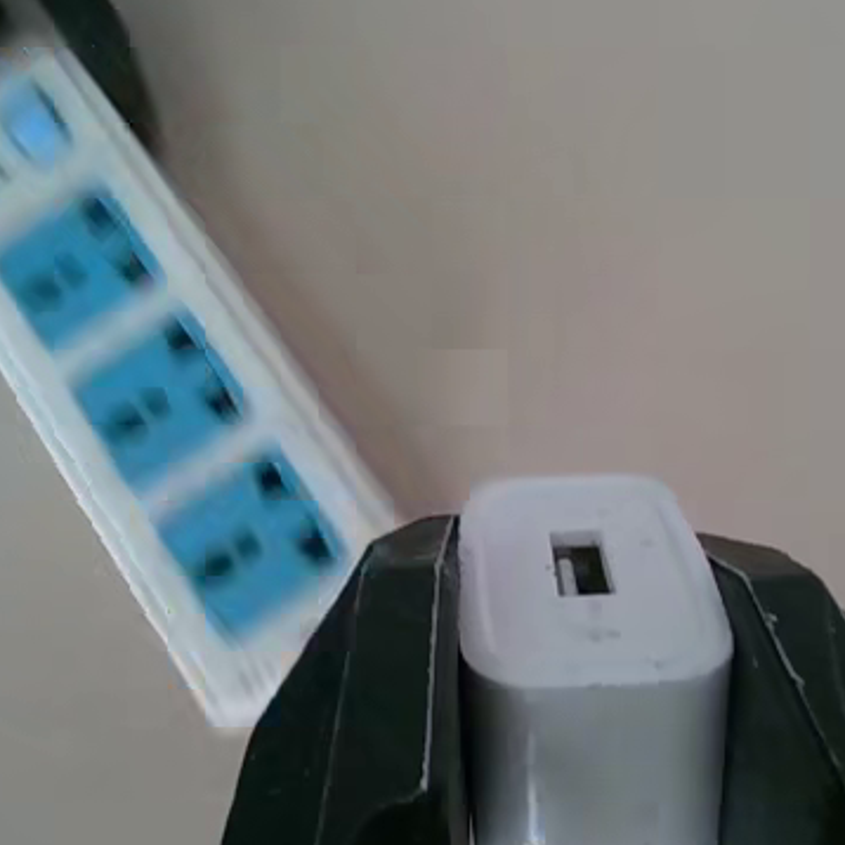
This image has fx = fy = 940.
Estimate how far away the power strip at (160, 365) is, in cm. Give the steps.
Real size: about 5.6 cm
Opposite edges: (42, 437), (255, 309)
Apparent size = sqrt((255 - 42)^2 + (437 - 309)^2) = 249 px
Distance = focal length * real size / apparent size = 940 * 5.6 / 249 = 21.1 cm
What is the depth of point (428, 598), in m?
0.078
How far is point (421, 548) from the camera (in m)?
0.087
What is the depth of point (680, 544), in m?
0.087
